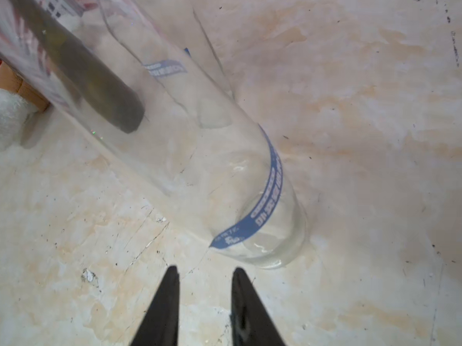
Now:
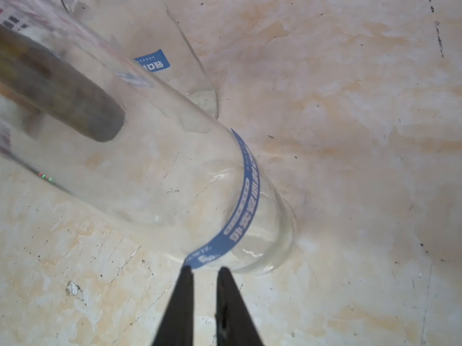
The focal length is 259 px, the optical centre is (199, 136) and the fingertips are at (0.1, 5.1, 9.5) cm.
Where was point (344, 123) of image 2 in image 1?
[359, 126]
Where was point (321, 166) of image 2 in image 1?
[335, 167]
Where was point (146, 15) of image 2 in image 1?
[175, 15]
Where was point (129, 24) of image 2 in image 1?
[161, 22]
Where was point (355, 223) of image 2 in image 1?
[367, 223]
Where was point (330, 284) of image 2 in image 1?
[341, 280]
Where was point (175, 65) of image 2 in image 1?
[199, 64]
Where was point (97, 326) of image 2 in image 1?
[112, 313]
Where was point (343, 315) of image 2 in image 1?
[354, 310]
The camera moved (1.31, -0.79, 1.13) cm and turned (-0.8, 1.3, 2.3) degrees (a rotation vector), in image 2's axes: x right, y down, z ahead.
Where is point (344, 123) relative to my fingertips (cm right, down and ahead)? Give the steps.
Match in image 1: (359, 126)
Lens distortion: small
Corrected for the turn = (359, 126) rotated by (0.8, -1.3, -2.3) degrees = (351, 116)
Shift in x = 351 - 344 = 7 px, too small to triangulate
Depth ≈ 26.3 cm
Right of the camera = (x - centre x) · depth / focal length = (344 - 199) · 26.3 / 259 = 14.7 cm
Down from the camera = (y - centre y) · depth / focal length = (123 - 136) · 26.3 / 259 = -1.3 cm
From the fingertips = (right, down, depth) - fingertips = (14.7, -1.3, 26.3) - (0.1, 5.1, 9.5) = (14.6, -6.4, 16.8) cm
Between the fingers? no
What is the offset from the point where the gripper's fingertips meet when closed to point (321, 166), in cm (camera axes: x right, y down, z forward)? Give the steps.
Match in image 1: (335, 167)
Lens distortion: small
Corrected for the turn = (335, 167) rotated by (0.8, -1.3, -2.3) degrees = (328, 158)
Shift in y = 158 - 166 = -8 px, too small to triangulate
Depth ≈ 25.7 cm
Right of the camera ≈ 12.1 cm
Down from the camera ≈ 2.8 cm
From the fingertips = (right, down, depth) - fingertips = (12.1, 2.8, 25.7) - (0.1, 5.1, 9.5) = (12.0, -2.3, 16.2) cm
Between the fingers? no
